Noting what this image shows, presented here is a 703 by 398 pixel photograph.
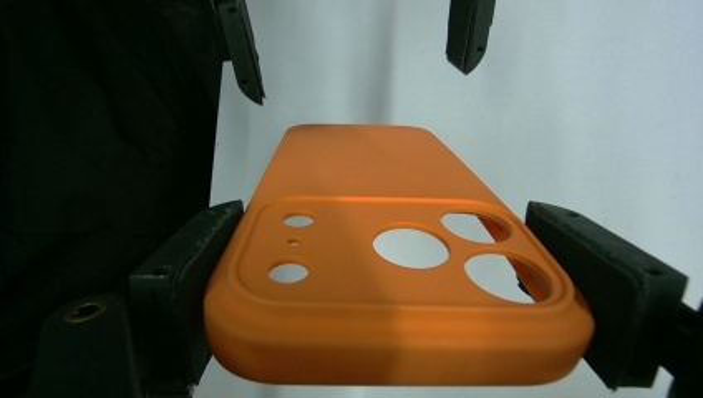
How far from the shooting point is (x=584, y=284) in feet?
0.238

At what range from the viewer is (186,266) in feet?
0.208

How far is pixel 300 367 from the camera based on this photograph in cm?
6.1

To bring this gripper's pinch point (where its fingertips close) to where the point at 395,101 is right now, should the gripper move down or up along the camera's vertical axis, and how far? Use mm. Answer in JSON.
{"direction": "up", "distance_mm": 76}

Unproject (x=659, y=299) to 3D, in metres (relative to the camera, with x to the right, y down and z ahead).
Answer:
(0.052, 0.017, 0.060)

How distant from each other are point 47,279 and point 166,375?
0.835 ft

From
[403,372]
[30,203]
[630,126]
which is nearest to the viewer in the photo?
[403,372]

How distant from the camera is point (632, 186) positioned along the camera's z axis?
0.269 meters

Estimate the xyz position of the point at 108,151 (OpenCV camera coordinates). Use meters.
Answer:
(-0.178, -0.034, 0.263)

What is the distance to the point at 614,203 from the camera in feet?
0.873

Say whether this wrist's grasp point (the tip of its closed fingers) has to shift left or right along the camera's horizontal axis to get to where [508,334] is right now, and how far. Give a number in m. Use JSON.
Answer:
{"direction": "right", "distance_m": 0.018}

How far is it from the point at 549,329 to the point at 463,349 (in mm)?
16

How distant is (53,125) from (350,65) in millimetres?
208

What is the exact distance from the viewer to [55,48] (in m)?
0.252

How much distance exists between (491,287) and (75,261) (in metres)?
0.296

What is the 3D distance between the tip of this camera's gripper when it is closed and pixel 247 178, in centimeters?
15.6

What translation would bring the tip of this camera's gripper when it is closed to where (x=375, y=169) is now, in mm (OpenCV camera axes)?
(-1, -16, 6)

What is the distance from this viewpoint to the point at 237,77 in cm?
14.5

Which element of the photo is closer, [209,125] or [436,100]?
[436,100]

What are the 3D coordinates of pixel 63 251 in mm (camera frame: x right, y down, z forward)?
(-201, 37, 250)

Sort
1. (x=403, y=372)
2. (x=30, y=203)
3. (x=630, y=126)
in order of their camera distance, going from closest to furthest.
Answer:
(x=403, y=372), (x=30, y=203), (x=630, y=126)

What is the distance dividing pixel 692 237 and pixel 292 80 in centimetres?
31.8

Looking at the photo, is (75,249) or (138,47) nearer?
(75,249)

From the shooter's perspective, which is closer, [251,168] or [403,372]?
[403,372]

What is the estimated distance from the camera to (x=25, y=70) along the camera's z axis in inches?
9.42

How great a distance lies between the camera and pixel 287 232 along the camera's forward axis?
0.263 feet

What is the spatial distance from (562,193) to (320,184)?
0.759 feet
